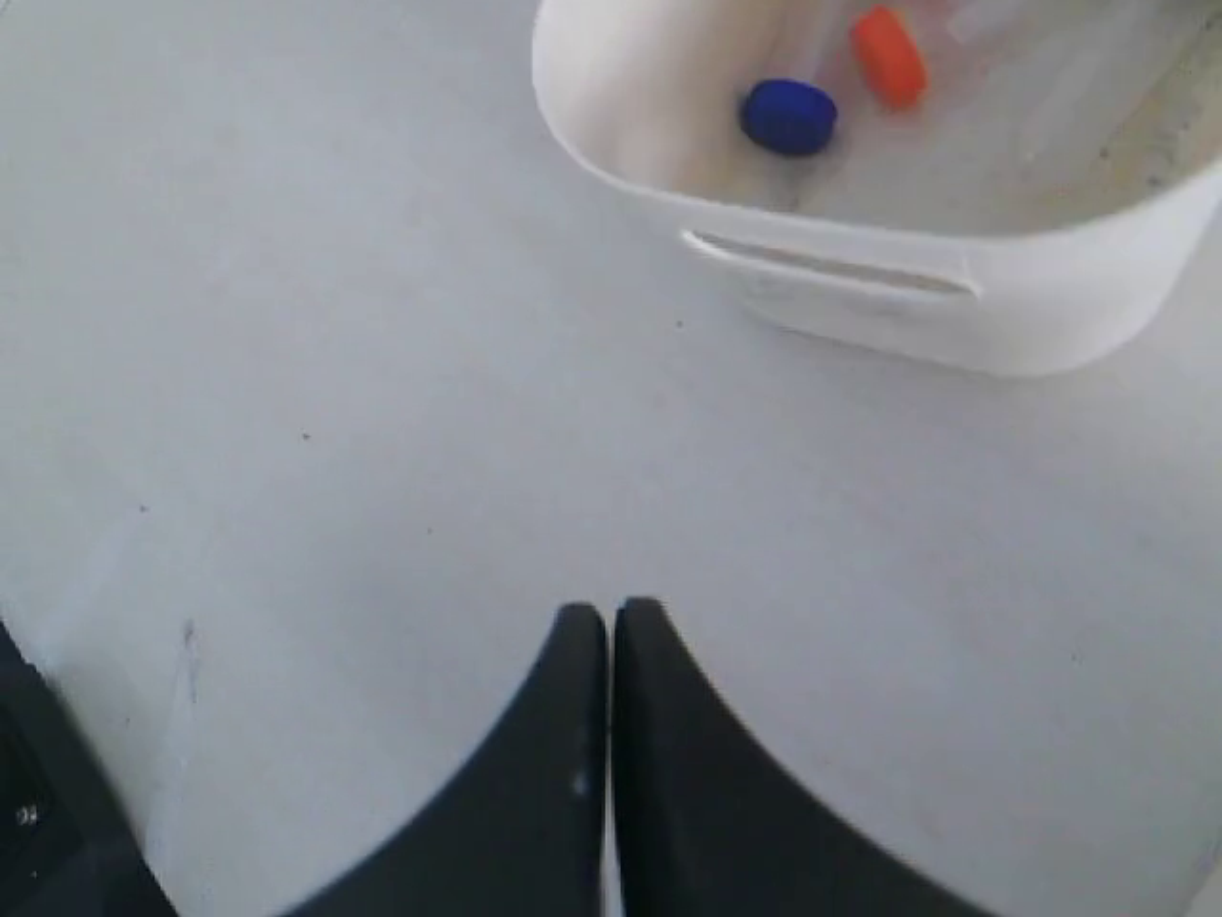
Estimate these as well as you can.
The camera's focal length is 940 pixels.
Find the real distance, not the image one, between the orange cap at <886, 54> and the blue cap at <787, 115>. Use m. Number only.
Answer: 0.044
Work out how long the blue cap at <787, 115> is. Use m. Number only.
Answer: 0.037
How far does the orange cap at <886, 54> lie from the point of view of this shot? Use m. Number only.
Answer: 0.348
